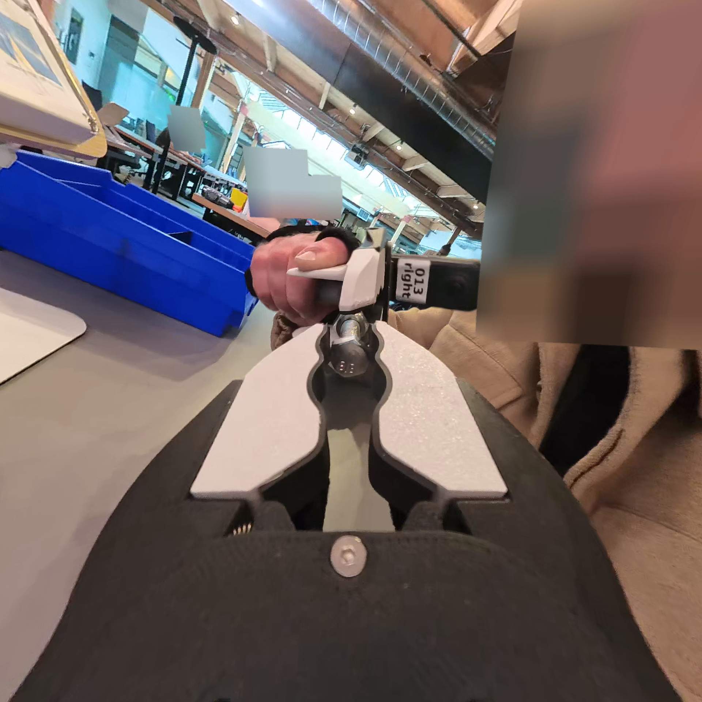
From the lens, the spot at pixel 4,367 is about 21.4 cm away.
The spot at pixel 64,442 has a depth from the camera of 19.4 cm.
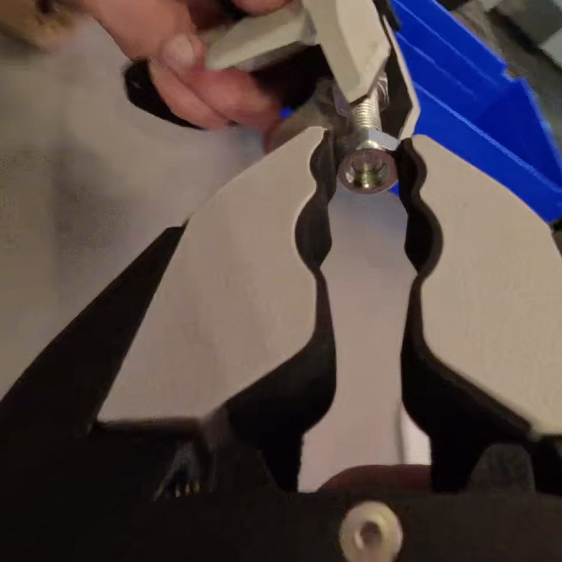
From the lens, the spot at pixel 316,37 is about 14.7 cm away.
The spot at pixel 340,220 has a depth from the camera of 38.7 cm.
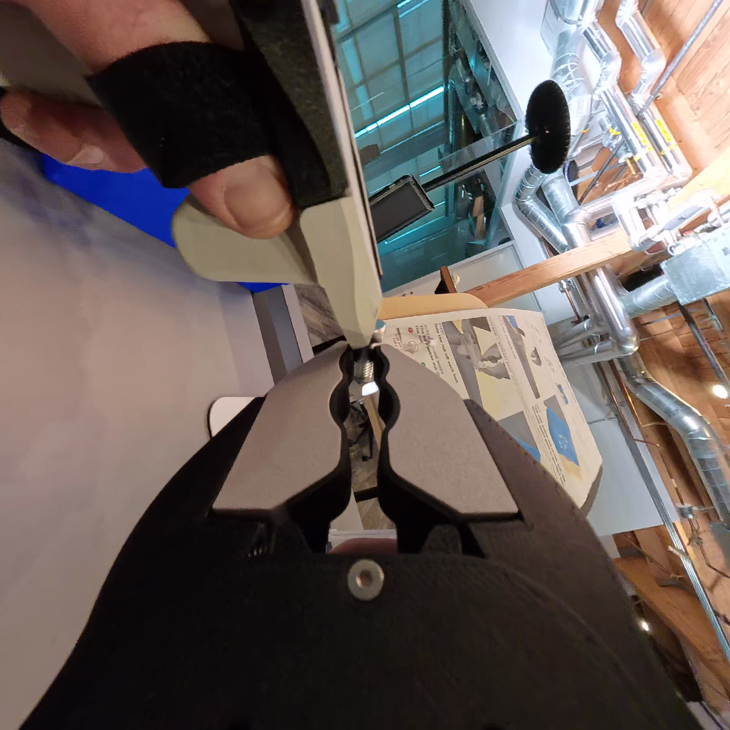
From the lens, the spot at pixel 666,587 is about 483.8 cm away.
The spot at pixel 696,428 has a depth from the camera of 245.5 cm.
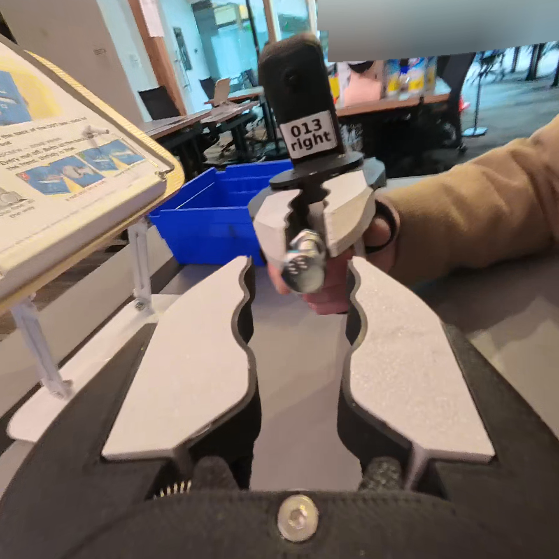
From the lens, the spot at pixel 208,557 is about 4.5 cm away.
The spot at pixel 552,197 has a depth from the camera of 33.7 cm.
